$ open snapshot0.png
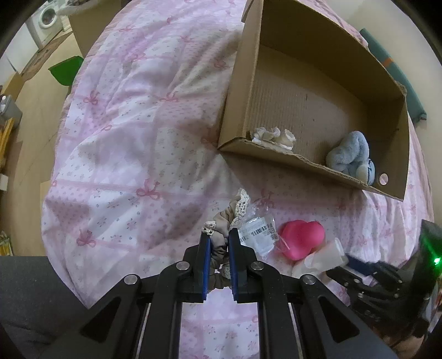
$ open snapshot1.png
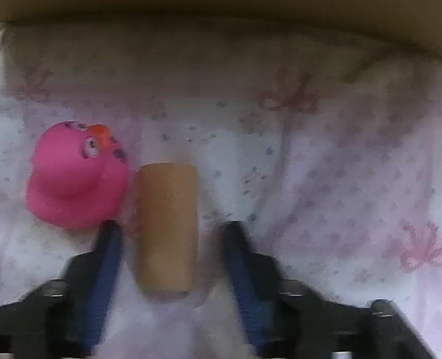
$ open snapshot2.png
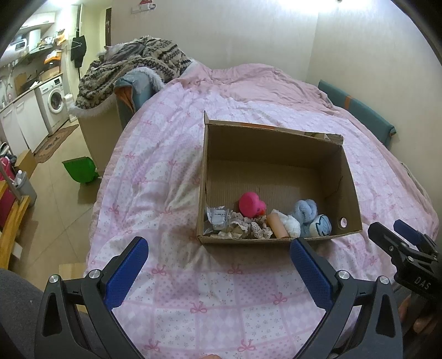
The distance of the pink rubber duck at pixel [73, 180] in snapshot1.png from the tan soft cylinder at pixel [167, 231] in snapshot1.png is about 40 mm.
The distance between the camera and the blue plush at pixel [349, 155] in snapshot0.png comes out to 177 mm.
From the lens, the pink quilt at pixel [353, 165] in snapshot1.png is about 118 mm away.
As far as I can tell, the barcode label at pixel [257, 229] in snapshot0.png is 164 mm from the camera.
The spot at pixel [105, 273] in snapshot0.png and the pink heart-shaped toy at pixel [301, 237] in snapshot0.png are 205 mm apart.
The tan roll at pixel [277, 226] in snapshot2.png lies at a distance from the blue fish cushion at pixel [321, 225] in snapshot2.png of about 102 mm.
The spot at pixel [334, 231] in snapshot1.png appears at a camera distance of 116 mm.
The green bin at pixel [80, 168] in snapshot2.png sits 920 mm from the camera.
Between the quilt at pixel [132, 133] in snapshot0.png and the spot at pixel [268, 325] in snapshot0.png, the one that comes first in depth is the spot at pixel [268, 325] in snapshot0.png.
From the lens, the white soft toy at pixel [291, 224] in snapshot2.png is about 308 mm away.
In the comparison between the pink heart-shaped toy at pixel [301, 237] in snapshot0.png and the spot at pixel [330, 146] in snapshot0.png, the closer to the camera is the pink heart-shaped toy at pixel [301, 237] in snapshot0.png.
